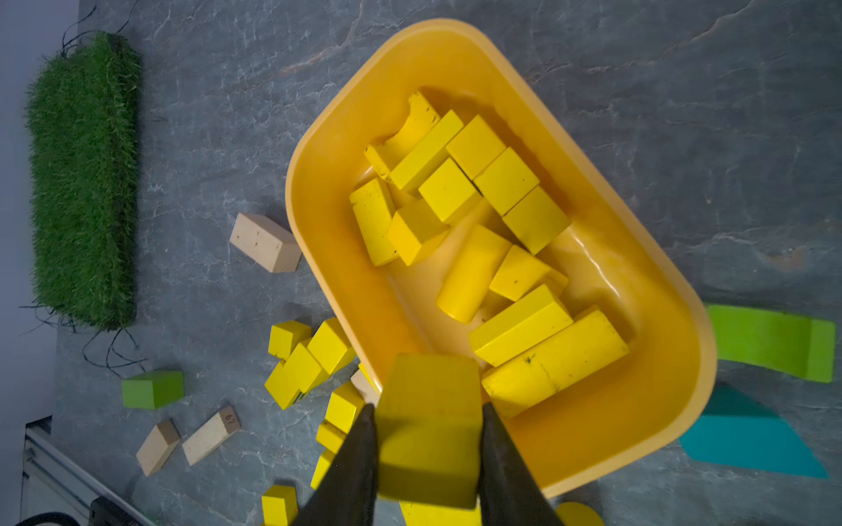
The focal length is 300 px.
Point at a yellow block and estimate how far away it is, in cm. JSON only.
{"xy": [429, 451], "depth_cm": 7.9}
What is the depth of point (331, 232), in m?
0.22
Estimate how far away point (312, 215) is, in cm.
21.4
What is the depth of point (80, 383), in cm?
42.7
